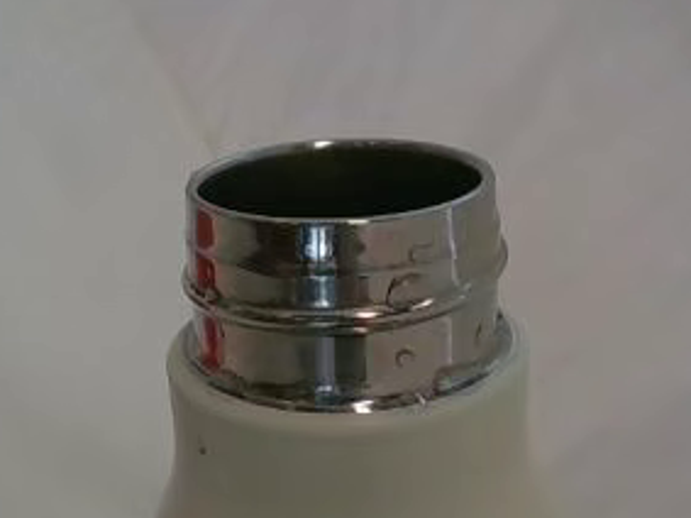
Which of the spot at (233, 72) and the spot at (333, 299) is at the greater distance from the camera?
the spot at (233, 72)
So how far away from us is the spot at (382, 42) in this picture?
59.8 centimetres
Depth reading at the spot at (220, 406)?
11.8 centimetres
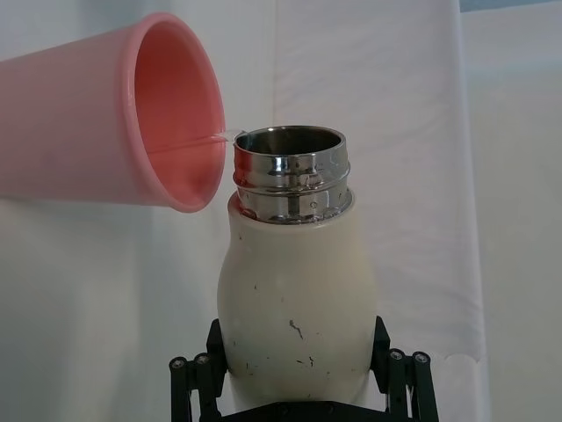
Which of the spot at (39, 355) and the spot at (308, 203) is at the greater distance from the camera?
the spot at (39, 355)
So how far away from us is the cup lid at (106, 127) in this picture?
9.6 centimetres
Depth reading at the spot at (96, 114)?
9.6 centimetres
